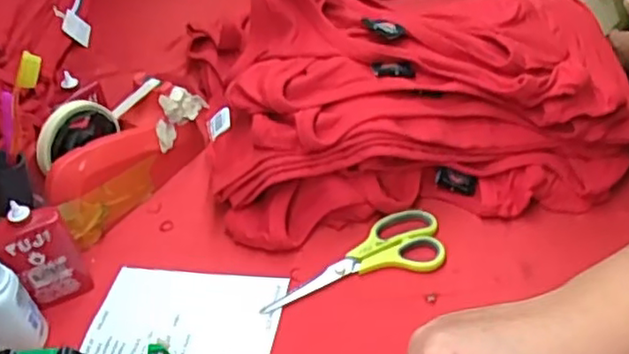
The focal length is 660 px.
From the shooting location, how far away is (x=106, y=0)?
1.034 metres

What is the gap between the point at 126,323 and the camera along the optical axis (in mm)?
597

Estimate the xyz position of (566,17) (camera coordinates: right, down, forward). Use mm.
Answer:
(277, -176, 722)

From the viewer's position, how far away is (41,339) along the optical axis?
585 millimetres

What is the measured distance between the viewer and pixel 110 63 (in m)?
0.953

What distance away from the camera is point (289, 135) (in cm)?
61.7

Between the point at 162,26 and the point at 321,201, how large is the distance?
1.704 ft

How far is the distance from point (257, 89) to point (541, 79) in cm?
26.8

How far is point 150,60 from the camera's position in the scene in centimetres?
93.1

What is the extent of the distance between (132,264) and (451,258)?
30.9 centimetres

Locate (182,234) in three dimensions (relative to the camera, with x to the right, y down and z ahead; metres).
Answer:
(-0.134, 0.058, 0.674)

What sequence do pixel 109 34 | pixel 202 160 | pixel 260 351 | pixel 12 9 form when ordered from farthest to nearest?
1. pixel 109 34
2. pixel 12 9
3. pixel 202 160
4. pixel 260 351

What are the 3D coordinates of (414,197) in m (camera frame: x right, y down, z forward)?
(0.099, 0.020, 0.647)

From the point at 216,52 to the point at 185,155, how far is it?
0.494 feet

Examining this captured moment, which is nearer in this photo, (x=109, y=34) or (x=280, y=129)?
(x=280, y=129)

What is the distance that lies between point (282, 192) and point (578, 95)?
11.60 inches

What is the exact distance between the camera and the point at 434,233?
0.637 m

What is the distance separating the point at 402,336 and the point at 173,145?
12.77 inches

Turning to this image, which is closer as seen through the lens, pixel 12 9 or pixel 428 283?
pixel 428 283

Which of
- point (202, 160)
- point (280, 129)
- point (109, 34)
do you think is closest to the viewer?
point (280, 129)

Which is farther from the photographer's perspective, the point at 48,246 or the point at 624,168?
the point at 624,168

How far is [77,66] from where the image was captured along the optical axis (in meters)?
0.921

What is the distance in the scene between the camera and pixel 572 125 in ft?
2.055
